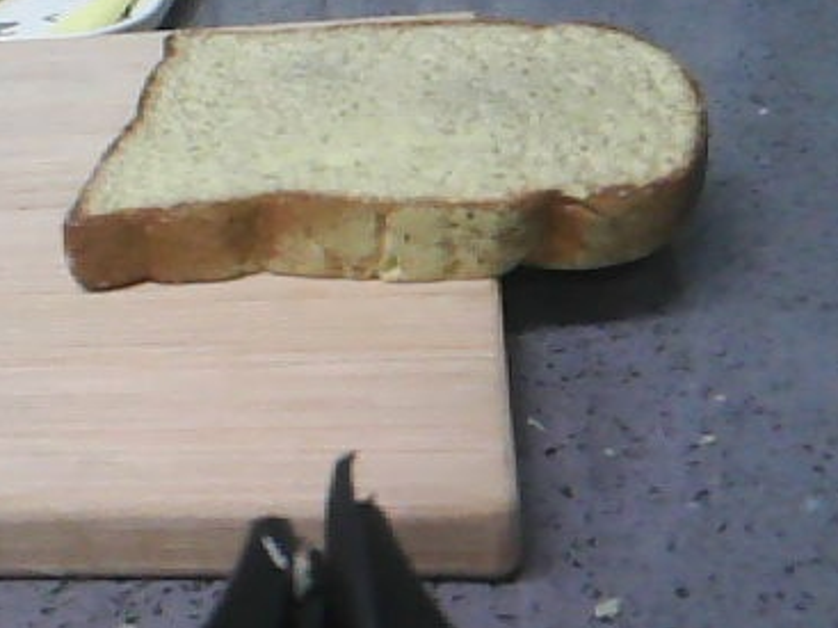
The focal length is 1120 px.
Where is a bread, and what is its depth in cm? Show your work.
Pixel: (409, 147)
Edges: (103, 157), (706, 142)
Span in pixels = √((706 − 103)² + (157 − 142)²) = 603 px
Real span ≈ 13.8 cm
Distance = focal length × real span ÷ span in pixels = 1120 × 13.8 ÷ 603 = 25.6 cm
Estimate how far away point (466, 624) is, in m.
0.182
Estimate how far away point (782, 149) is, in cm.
31.1
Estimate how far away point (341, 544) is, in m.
0.103
